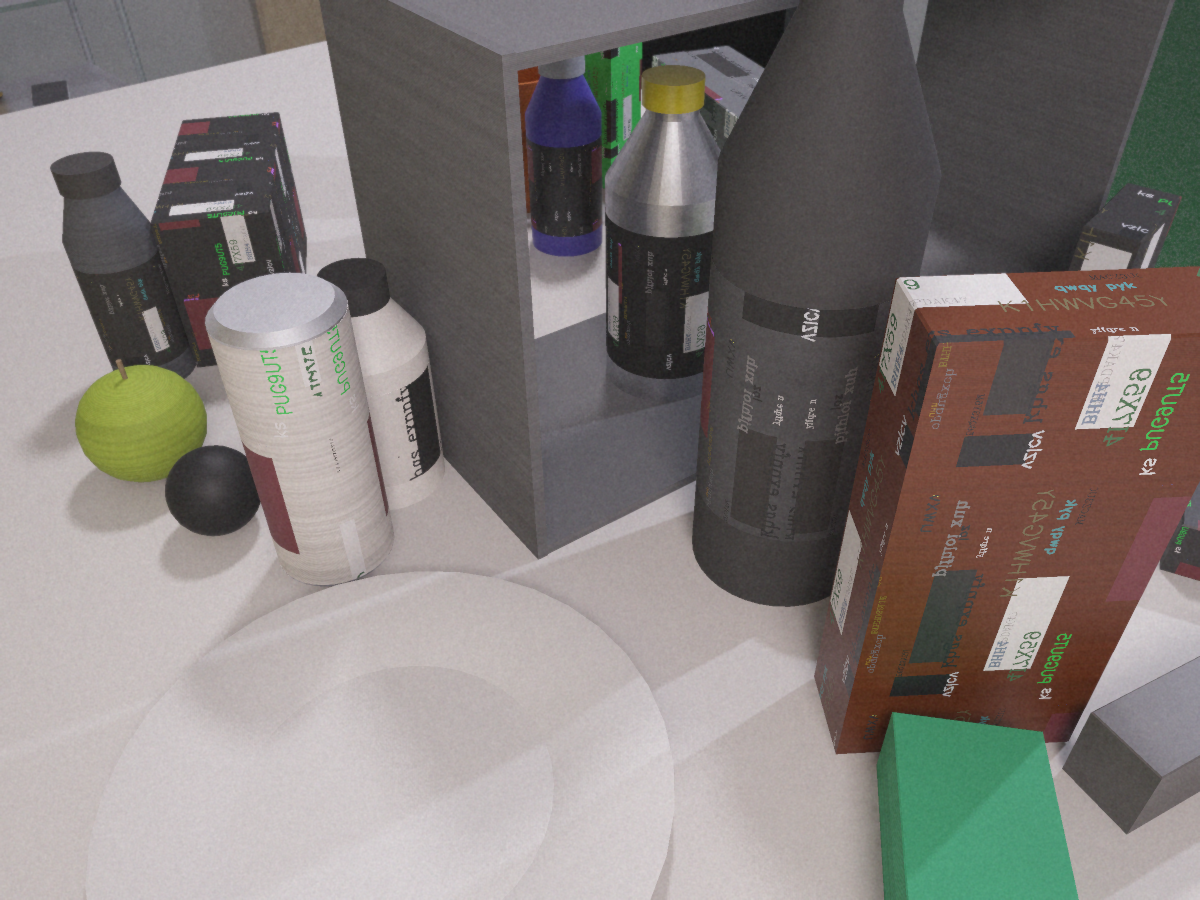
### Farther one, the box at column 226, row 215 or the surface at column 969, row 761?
The box at column 226, row 215.

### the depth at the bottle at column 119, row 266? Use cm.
About 50.8 cm.

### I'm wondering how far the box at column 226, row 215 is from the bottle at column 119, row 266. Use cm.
About 6.1 cm.

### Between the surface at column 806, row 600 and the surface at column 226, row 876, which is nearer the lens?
The surface at column 226, row 876.

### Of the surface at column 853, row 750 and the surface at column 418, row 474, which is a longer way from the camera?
The surface at column 418, row 474.

